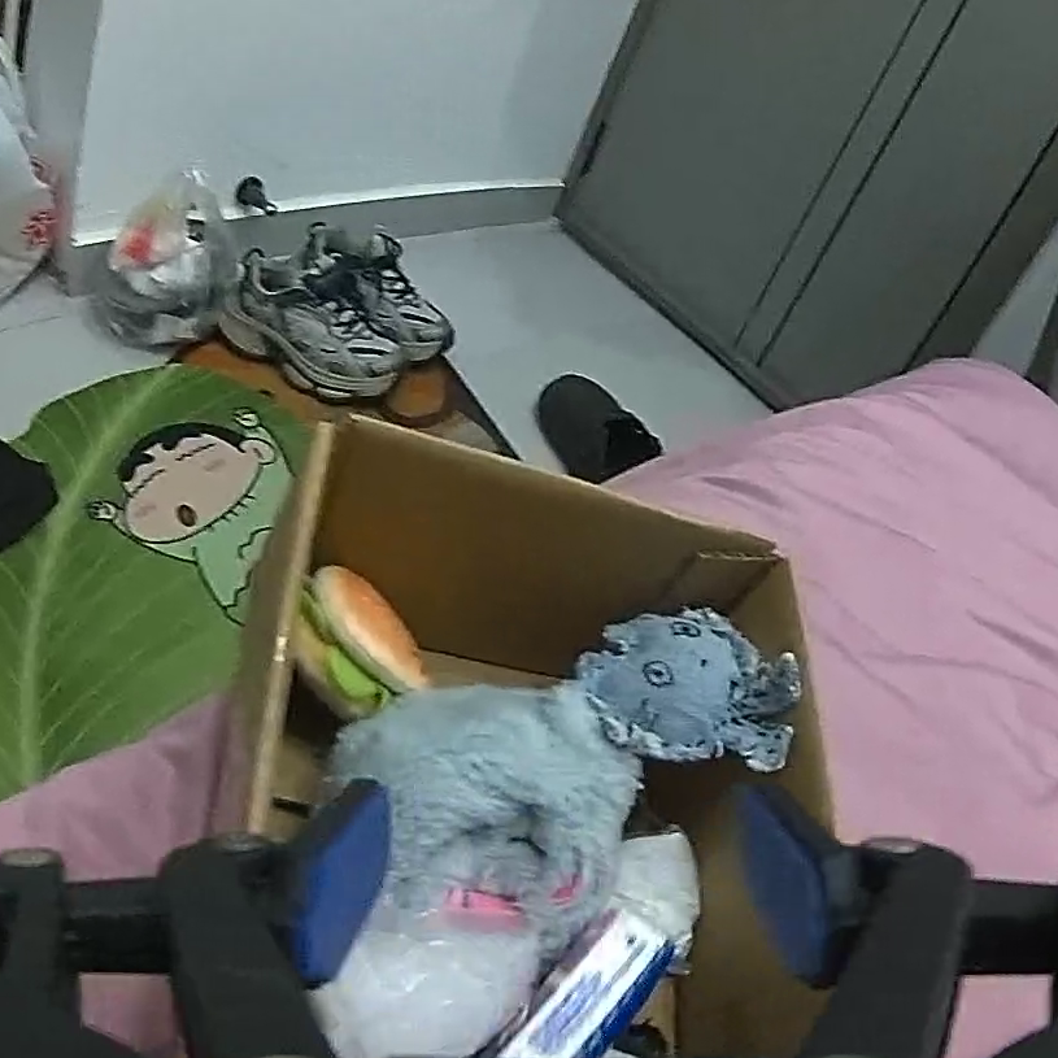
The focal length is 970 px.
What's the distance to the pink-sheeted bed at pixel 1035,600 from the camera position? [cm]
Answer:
52.0 cm
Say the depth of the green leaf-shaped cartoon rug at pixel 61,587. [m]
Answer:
0.832 m
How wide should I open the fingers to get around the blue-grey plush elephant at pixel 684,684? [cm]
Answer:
6.9 cm
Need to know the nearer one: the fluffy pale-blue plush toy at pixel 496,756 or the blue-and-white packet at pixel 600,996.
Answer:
the blue-and-white packet
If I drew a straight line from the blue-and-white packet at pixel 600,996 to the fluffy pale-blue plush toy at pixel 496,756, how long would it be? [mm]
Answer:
70 mm
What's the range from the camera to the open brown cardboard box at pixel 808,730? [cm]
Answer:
27.6 cm
